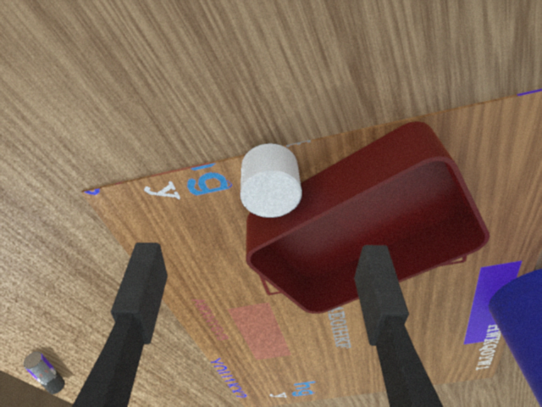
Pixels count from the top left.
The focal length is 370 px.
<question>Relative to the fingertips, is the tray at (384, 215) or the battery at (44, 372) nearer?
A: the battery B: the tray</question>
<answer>B</answer>
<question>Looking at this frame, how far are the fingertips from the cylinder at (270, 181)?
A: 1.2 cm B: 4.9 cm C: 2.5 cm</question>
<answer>B</answer>
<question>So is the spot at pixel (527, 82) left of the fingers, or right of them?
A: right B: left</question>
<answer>A</answer>
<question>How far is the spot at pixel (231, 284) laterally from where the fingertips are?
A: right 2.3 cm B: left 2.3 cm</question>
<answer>B</answer>
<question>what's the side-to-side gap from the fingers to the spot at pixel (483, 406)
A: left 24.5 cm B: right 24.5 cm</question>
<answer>B</answer>
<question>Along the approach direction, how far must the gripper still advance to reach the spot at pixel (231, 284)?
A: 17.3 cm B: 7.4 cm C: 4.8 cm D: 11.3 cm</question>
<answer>B</answer>
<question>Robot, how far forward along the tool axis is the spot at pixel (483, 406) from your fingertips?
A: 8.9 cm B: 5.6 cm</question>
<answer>A</answer>
